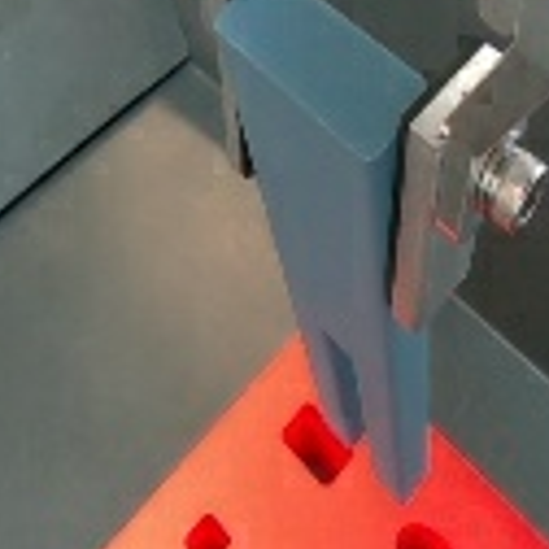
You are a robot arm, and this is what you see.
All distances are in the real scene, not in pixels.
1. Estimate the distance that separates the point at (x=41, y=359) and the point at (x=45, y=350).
0.6 cm
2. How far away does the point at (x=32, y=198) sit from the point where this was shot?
51.4 cm
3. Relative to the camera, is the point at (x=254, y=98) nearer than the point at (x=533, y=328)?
Yep
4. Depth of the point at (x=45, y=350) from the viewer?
44.8 cm
